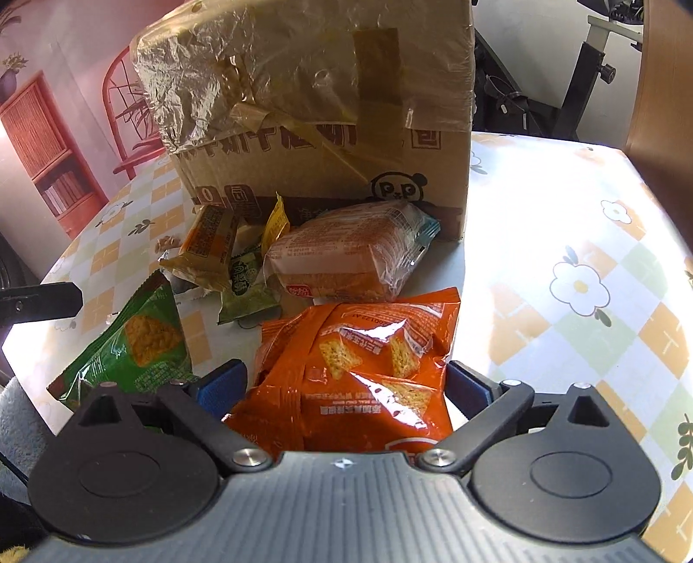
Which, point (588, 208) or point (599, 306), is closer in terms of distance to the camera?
point (599, 306)

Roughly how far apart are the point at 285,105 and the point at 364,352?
17.2cm

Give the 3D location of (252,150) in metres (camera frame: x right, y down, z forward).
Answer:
(-0.072, -0.107, 0.234)

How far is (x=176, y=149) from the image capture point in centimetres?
25.4

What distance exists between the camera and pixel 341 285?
183mm

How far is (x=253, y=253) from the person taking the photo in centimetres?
25.5

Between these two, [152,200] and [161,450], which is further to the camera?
[152,200]

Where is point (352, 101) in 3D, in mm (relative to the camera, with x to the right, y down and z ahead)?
(6, -114, 178)

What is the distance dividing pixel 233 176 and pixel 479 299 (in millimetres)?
225

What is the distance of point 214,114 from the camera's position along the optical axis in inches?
8.37

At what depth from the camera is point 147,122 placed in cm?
69.5

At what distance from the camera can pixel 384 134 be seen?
19.1 cm

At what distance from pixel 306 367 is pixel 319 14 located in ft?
0.617

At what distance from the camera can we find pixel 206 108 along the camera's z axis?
211 mm

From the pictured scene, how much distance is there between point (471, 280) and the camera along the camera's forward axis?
21.7 cm

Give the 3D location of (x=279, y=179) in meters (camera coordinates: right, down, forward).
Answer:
(-0.053, -0.086, 0.251)

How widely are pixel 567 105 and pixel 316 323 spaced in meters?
0.898

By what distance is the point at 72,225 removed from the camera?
722 millimetres

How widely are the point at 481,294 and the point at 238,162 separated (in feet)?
0.714

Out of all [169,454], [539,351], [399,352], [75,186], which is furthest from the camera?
[75,186]

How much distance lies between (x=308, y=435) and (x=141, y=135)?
952 millimetres

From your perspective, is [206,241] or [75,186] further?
[75,186]

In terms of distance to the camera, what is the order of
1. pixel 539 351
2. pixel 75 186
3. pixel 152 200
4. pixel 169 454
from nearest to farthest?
pixel 169 454 → pixel 539 351 → pixel 152 200 → pixel 75 186
